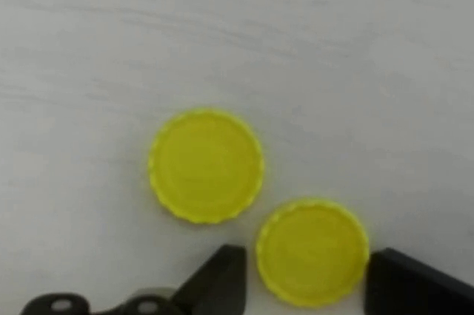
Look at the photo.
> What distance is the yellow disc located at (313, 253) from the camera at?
About 15 cm.
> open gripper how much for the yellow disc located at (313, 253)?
About 3 cm.
